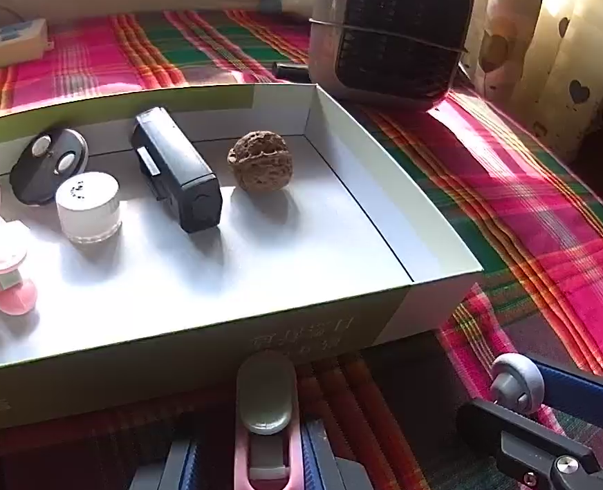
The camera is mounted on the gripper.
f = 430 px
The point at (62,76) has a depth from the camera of 11.0 inches.
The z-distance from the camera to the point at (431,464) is 4.9 inches.
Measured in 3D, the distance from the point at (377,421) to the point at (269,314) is 2.3 inches.
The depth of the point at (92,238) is 6.2 inches.
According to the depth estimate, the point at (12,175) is 6.6 inches from the camera.
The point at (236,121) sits 8.9 inches from the camera.
